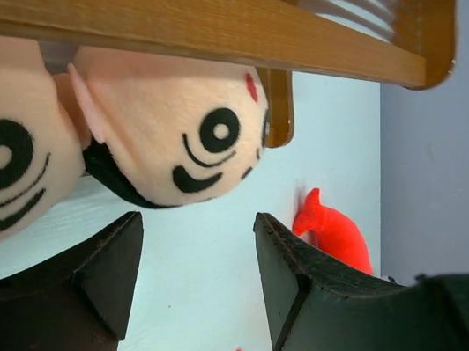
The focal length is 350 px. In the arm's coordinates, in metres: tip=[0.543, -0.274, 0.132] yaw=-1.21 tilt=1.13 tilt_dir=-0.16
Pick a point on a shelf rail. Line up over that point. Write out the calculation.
Shelf rail: at (193, 20)
Where the gripper would land: (79, 207)
Error right in the image ≈ -0.048 m (measured in the arm's xy plane; from this camera angle, the point appears right of the landing spot)
Error up in the image ≈ 0.054 m
Image right, in the arm's axes = (cos(yaw), sin(yaw)) = (cos(-1.21), sin(-1.21)) = (0.353, -0.936)
Image up, in the arm's axes = (-sin(yaw), cos(yaw)) = (0.936, 0.353)
Move = error right * image right + error up * image up = -0.048 * (0.353, -0.936) + 0.054 * (0.936, 0.353) = (0.034, 0.064) m
New position = tip + move = (0.543, -0.274) + (0.034, 0.064) = (0.577, -0.210) m
Length of the move = sqrt(0.034^2 + 0.064^2) = 0.072 m
Lined up before the move (within 0.02 m)? 0.072 >= 0.02, so no
